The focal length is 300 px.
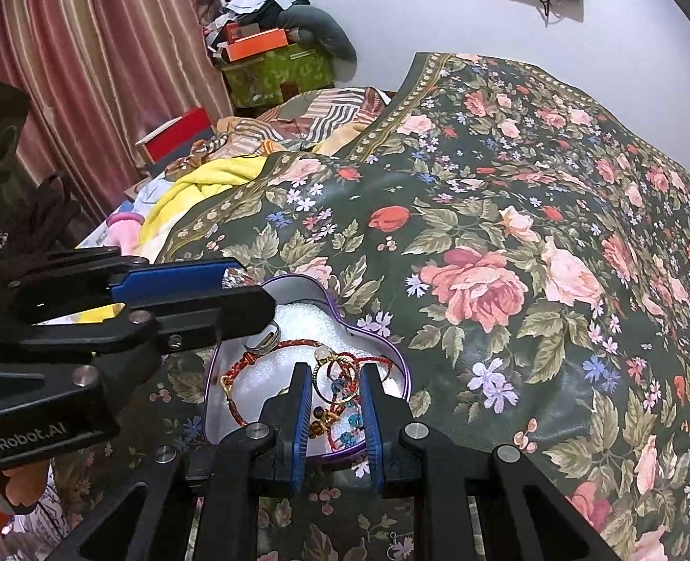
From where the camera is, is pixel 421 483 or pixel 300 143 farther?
pixel 300 143

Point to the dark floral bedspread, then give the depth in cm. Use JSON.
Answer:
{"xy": [512, 221], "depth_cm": 19.1}

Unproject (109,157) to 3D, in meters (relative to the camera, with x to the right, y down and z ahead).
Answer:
(-1.188, -0.661, 1.108)

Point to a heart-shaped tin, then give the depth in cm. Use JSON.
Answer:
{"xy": [392, 351], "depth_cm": 13.2}

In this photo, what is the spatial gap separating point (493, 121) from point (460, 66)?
13.9cm

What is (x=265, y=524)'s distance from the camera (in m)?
0.112

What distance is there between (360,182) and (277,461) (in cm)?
23.9

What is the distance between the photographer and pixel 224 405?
131mm

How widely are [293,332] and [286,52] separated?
151.3 centimetres

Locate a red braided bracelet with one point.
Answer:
(237, 369)

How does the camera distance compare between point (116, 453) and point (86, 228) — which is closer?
point (116, 453)

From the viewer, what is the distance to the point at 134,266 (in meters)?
0.102

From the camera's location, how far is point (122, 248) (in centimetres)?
47.1

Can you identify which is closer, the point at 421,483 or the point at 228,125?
the point at 421,483

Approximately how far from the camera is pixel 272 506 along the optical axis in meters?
0.117

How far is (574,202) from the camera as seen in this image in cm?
24.5

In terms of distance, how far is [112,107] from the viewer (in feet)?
3.304

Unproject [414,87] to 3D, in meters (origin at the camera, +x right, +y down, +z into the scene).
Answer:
(0.133, -0.362, 0.474)

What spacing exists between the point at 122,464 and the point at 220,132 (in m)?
0.925

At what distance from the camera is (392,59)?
1.213 meters

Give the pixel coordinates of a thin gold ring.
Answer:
[336, 380]
